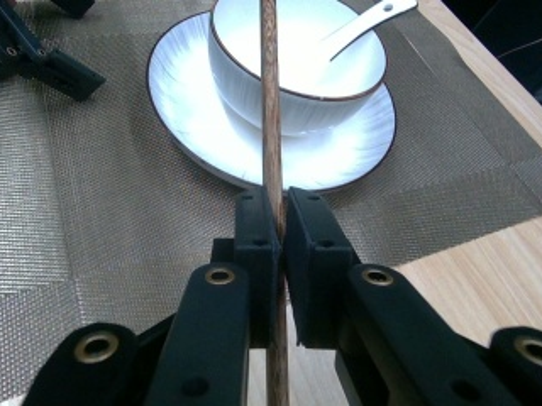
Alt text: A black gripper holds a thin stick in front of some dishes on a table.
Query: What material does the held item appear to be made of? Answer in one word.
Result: Wood
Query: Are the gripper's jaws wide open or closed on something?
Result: Closed on something
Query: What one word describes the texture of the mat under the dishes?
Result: Woven
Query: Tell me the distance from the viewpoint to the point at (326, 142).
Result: 28 cm
